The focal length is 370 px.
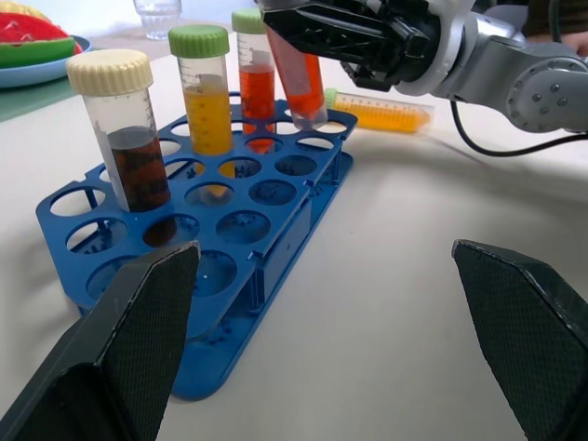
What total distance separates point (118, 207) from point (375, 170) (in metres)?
0.210

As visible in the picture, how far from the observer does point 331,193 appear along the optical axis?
289mm

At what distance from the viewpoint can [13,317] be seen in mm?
194

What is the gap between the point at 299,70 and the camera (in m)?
0.250

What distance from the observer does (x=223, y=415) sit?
0.513ft

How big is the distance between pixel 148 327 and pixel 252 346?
121 millimetres

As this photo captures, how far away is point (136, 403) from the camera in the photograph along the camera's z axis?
0.213 feet

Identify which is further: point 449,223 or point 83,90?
point 449,223

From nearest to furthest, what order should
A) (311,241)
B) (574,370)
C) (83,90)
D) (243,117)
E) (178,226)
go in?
1. (574,370)
2. (83,90)
3. (178,226)
4. (311,241)
5. (243,117)

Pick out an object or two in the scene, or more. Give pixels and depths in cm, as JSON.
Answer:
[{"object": "green cap", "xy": [199, 42], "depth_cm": 20.8}, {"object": "cream cap", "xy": [111, 73], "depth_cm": 15.7}]

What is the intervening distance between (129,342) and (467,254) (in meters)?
0.082

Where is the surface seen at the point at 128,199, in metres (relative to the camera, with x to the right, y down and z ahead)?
(-0.086, -0.011, 0.190)

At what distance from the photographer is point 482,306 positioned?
8.8 cm

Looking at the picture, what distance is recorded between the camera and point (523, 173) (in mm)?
322

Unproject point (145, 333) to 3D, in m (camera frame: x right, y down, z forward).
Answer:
(-0.028, 0.021, 0.069)

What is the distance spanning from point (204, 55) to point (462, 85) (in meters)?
0.190

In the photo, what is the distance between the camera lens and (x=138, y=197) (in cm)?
19.0

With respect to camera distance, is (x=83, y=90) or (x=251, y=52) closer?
(x=83, y=90)
